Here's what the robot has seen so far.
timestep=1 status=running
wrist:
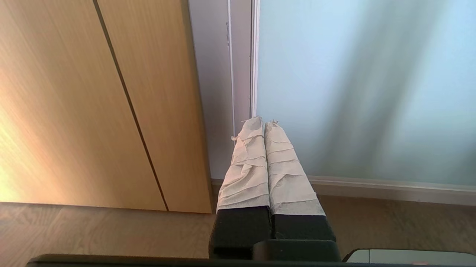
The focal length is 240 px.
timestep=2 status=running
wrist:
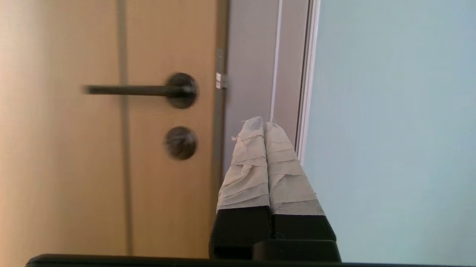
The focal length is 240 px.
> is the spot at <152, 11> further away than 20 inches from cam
no
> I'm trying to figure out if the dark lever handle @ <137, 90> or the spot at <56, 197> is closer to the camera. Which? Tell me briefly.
I'd say the dark lever handle @ <137, 90>.
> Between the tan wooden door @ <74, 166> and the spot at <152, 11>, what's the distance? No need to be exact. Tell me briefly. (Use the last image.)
Roughly 12 inches.
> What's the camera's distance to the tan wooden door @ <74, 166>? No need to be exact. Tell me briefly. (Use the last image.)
I'd estimate 17 inches.
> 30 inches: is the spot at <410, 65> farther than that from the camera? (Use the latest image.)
no
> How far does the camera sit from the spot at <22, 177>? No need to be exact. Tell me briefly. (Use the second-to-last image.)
Close to 26 inches.
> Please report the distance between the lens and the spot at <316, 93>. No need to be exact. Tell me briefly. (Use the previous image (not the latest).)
About 24 inches from the camera.
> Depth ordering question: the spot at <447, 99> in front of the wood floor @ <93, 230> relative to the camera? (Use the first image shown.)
yes
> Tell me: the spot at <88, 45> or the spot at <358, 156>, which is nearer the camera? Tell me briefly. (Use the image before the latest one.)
Closer: the spot at <88, 45>
